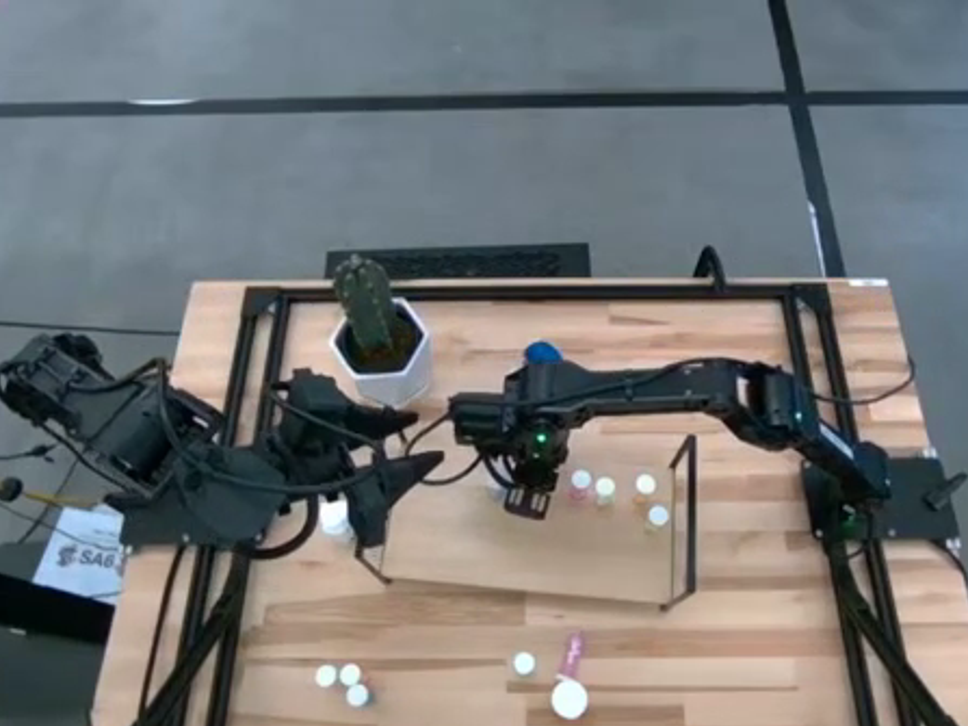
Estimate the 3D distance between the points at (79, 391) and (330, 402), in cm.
21.9
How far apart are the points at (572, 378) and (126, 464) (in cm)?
42.3
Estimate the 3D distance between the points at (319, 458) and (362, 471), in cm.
4.0
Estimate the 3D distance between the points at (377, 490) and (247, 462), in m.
0.100
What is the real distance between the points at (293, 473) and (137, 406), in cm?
12.6
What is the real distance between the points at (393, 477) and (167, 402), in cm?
18.6
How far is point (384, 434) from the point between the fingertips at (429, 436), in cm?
4.7
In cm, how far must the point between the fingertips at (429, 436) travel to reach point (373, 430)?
5.5
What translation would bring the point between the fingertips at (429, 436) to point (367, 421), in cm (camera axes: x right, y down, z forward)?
-5.8, -1.4, -0.3
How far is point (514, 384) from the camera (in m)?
0.801
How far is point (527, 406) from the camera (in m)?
0.741
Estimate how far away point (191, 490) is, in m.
0.466
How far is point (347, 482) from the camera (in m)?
0.550
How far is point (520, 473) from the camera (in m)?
0.922
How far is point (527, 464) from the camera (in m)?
0.908
